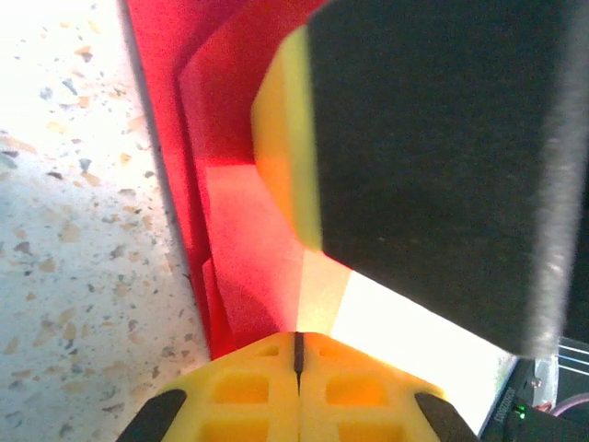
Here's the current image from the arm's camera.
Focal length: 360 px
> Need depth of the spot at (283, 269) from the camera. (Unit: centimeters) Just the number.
10.7
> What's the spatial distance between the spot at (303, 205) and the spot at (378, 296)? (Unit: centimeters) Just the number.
10.7
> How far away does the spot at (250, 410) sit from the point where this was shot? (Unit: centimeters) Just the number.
5.9
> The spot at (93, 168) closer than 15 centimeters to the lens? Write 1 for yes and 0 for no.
1
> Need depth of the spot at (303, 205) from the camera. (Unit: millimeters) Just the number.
60
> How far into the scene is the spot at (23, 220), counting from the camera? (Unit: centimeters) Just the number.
6.3
